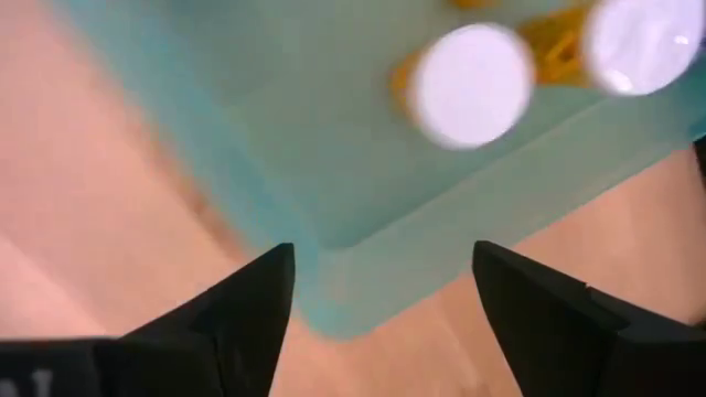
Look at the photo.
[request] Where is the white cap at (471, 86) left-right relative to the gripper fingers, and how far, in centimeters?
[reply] right 3.4 centimeters
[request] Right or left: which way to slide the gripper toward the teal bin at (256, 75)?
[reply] left
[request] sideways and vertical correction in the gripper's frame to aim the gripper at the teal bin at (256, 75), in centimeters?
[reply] left 6.2 centimeters / up 5.0 centimeters
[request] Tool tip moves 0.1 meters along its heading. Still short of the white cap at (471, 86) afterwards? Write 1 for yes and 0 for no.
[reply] 0
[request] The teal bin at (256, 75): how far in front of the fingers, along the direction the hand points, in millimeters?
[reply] 104 millimeters
